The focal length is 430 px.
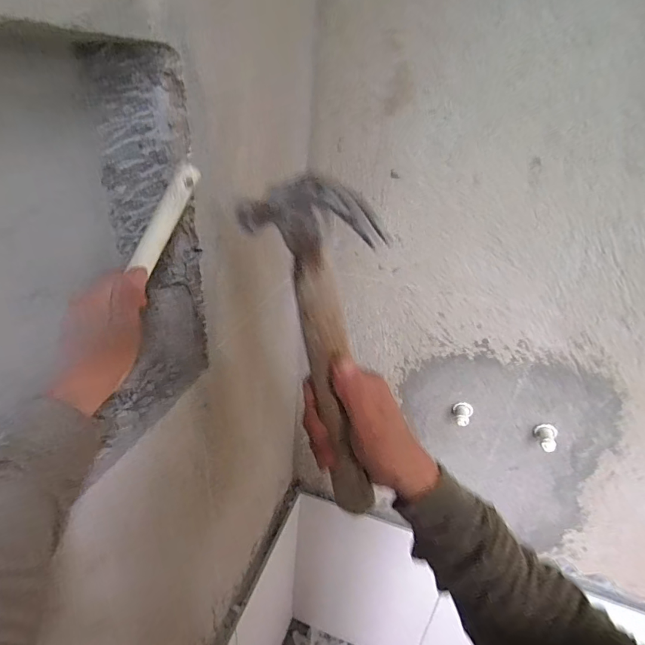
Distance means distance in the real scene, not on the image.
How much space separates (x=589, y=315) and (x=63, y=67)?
73.7 centimetres

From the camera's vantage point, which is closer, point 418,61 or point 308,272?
point 308,272

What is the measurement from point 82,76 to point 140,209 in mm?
124

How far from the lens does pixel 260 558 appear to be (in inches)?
35.38

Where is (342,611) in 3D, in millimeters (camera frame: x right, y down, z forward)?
(62, 926, 1355)

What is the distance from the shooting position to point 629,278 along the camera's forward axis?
63.8 centimetres

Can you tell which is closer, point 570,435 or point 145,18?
point 145,18

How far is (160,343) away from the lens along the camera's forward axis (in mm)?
526

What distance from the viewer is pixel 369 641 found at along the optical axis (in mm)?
1322

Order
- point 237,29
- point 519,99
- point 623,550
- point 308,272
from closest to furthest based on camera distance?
point 308,272 → point 237,29 → point 519,99 → point 623,550

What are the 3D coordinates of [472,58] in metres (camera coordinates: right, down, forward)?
(0.197, -0.348, 0.578)

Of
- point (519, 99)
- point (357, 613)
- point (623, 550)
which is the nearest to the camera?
point (519, 99)

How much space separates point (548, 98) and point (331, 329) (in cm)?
47.9

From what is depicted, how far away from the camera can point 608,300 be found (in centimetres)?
66.0

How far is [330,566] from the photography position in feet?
4.56

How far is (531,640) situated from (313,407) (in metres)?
0.25

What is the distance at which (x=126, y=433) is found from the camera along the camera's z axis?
429 mm

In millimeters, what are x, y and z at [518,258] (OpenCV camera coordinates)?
(299, -97, 670)

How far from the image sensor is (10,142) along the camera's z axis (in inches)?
12.77

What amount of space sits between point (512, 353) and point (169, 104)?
0.64 meters

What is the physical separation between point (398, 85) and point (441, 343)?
42.0cm

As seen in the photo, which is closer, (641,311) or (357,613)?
(641,311)

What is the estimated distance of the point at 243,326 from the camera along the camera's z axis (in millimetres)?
592
